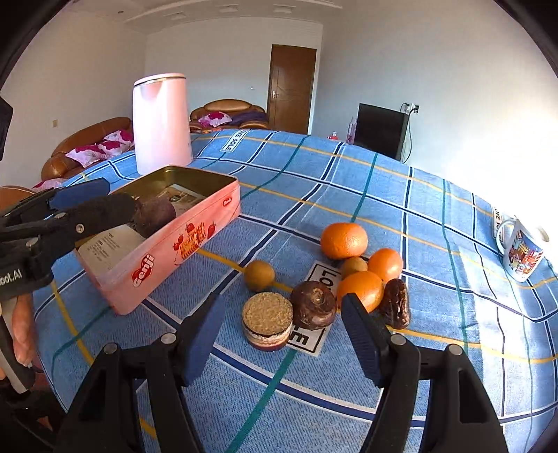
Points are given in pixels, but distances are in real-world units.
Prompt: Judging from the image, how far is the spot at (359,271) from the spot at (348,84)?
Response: Just about 119.8 inches.

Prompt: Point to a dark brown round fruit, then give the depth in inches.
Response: (314,308), 5.7 inches

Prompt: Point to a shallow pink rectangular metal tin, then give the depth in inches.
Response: (181,244), 7.4 inches

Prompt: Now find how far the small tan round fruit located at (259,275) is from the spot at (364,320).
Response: Somewhere around 4.0 inches.

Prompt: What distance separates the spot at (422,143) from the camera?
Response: It's roughly 47.4 inches from the lens.

